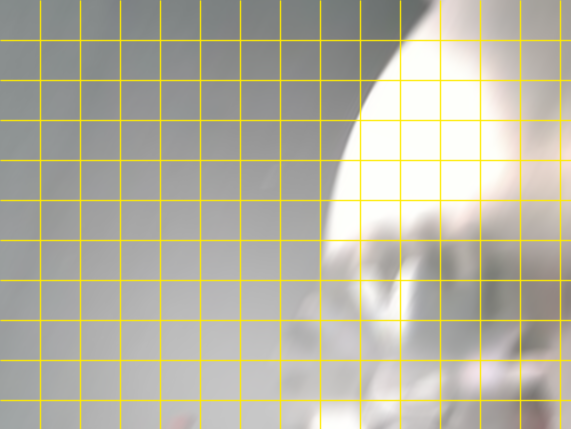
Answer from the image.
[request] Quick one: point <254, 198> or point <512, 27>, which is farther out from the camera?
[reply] point <254, 198>
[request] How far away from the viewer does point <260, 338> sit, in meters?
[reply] 0.139
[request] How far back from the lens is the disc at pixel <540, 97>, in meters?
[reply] 0.112
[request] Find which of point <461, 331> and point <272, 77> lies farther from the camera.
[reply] point <272, 77>
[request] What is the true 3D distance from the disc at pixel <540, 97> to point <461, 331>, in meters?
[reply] 0.040
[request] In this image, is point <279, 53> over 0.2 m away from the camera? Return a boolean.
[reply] false
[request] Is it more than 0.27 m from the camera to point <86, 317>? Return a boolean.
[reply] false
